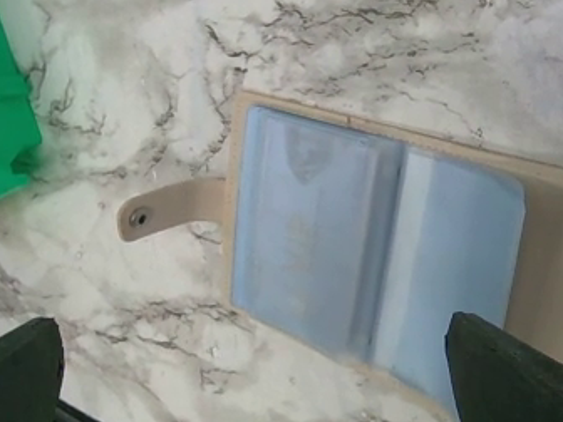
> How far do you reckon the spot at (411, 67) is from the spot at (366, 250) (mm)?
70 millimetres.
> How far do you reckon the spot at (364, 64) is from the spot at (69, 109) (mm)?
190 millimetres.
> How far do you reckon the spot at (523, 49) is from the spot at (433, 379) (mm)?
121 millimetres.
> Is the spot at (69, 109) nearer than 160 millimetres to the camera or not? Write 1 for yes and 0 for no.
0
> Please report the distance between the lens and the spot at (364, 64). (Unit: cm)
24.8 centimetres.
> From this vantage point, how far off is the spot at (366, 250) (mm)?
254 millimetres.
